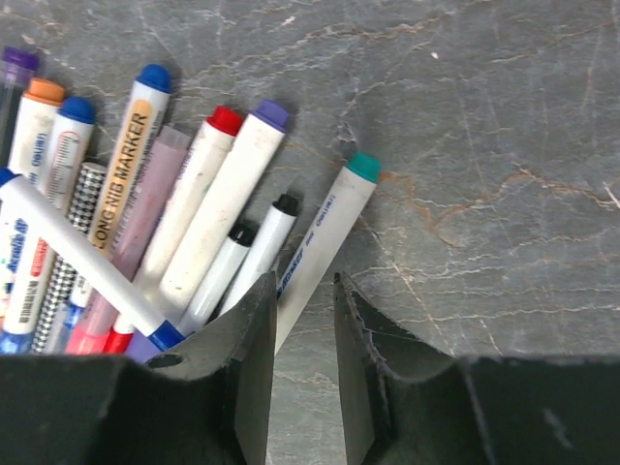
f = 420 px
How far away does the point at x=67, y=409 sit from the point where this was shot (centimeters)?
The depth is 3.2 cm.

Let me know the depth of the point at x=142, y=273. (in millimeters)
It's roughly 150 mm from the lens.

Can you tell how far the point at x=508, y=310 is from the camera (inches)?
It's 6.3 in away.

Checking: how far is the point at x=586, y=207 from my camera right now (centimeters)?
14.9 cm.

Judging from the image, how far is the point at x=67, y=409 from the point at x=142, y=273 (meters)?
Straight line: 0.125 m.

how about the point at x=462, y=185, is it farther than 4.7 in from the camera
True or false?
true

